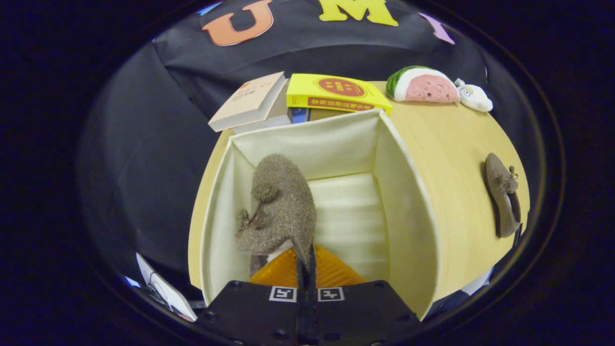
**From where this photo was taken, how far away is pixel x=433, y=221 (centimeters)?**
7.8 centimeters

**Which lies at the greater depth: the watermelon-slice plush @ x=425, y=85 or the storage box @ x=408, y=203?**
The watermelon-slice plush

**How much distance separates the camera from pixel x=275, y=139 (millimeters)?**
184 millimeters

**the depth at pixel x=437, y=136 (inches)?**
11.3 inches

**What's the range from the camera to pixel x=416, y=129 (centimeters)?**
31.3 centimeters

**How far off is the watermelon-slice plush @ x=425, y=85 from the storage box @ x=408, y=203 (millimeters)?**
464 millimeters

